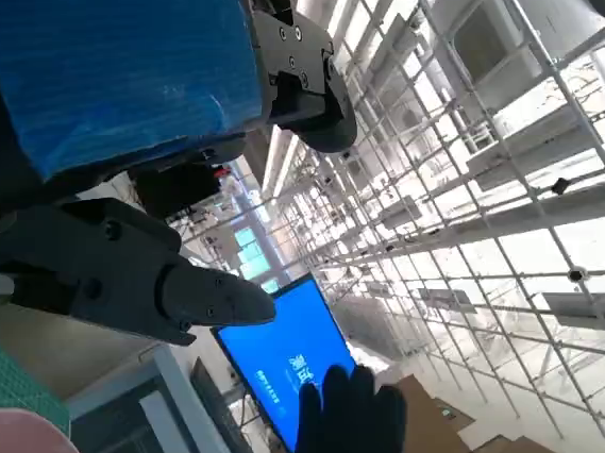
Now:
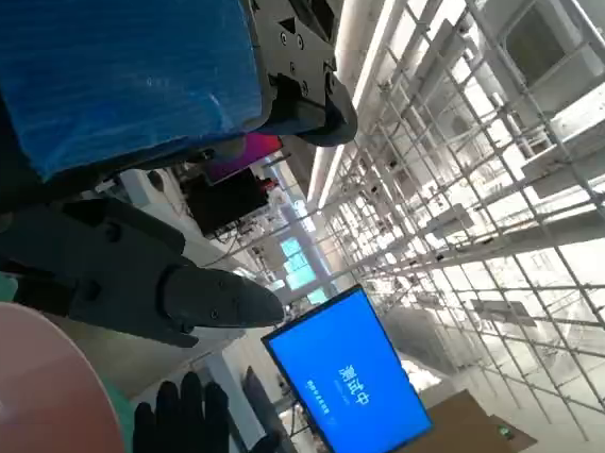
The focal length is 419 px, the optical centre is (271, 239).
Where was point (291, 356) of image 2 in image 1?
[242, 347]
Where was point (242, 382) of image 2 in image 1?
[190, 373]
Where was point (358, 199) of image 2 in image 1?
[312, 189]
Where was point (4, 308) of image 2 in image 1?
out of view
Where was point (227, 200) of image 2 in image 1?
[177, 187]
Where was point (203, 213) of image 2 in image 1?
[152, 200]
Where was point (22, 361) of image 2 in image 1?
out of view
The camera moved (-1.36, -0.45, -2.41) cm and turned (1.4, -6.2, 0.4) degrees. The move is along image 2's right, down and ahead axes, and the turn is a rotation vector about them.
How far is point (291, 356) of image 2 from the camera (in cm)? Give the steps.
Match in image 1: (242, 347)
Lens distortion: small
Corrected for the turn = (242, 347) rotated by (-1.4, 6.2, -0.4) degrees = (288, 358)
Parallax in x = 288 - 291 = -3 px, too small to triangulate
Depth ≈ 118.1 cm
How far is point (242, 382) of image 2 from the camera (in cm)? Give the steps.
Match in image 1: (190, 373)
Lens distortion: small
Corrected for the turn = (190, 373) rotated by (-1.4, 6.2, -0.4) degrees = (237, 383)
Parallax in x = 237 - 242 = -5 px, too small to triangulate
Depth ≈ 113.2 cm
